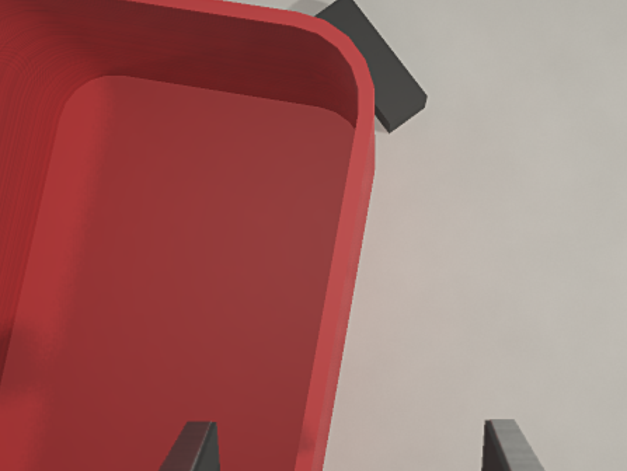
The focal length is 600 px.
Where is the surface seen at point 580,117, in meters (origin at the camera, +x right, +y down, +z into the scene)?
(0.124, -0.055, 0.269)

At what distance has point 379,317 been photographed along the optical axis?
0.270 m

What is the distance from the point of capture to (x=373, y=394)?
26.7cm

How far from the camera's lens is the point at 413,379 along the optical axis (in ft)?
0.873

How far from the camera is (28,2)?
0.221m

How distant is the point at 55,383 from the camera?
0.280 meters

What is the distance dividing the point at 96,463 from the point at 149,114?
0.161 m

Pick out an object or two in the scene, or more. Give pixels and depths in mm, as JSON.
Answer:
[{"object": "block", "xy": [383, 65], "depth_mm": 264}, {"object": "bin", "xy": [101, 285], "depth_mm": 283}]

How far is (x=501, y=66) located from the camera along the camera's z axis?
0.904 feet

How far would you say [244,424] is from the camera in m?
0.269

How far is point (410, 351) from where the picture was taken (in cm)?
26.7

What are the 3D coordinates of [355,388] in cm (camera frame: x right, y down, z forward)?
(1.9, 6.9, 26.9)

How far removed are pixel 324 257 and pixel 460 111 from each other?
0.093 metres

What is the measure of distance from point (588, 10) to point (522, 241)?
11.5 centimetres
